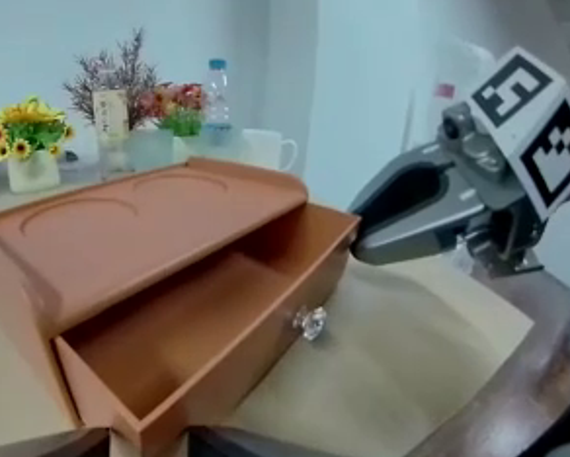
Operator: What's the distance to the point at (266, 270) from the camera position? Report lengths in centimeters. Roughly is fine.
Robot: I'd say 28 centimeters.
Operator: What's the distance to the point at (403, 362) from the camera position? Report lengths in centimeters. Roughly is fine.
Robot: I'd say 22 centimeters.
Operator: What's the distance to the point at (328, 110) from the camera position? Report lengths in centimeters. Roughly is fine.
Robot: I'd say 95 centimeters.
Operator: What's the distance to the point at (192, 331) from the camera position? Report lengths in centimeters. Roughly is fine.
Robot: I'd say 19 centimeters.
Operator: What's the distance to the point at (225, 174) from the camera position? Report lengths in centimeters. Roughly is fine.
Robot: I'd say 30 centimeters.
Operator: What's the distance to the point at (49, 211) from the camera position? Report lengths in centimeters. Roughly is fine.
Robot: I'd say 16 centimeters.
